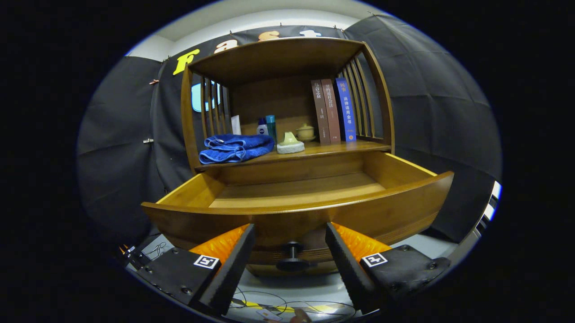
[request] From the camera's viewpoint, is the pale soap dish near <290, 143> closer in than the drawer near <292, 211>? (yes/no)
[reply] no
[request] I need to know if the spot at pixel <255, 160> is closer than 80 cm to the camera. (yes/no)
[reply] yes
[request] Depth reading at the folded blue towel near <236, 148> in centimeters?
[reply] 35.5
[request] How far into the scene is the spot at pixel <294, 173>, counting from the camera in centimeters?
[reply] 46.9
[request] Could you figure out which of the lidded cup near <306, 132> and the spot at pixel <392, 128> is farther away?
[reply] lidded cup near <306, 132>
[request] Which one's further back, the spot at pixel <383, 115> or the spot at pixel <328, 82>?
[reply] spot at pixel <328, 82>
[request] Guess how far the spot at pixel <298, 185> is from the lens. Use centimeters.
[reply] 43.8
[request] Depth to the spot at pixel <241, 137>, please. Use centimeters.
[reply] 43.8
